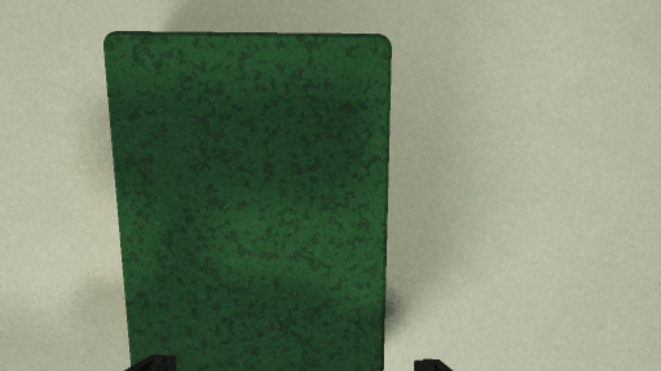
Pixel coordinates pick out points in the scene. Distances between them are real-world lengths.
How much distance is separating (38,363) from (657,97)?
22.6cm

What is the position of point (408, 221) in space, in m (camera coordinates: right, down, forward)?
(0.026, 0.012, 0.185)

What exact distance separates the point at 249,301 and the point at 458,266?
0.075 m

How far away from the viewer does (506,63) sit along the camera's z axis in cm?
17.3

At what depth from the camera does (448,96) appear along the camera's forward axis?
0.577ft

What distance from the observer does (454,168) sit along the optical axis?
181 mm

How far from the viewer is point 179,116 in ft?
0.465

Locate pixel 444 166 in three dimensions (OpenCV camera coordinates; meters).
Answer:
(0.037, -0.006, 0.181)

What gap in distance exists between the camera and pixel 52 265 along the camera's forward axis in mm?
191

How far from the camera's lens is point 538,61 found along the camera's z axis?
6.81 inches

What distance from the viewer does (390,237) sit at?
186 mm

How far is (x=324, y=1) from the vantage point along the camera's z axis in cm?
17.1
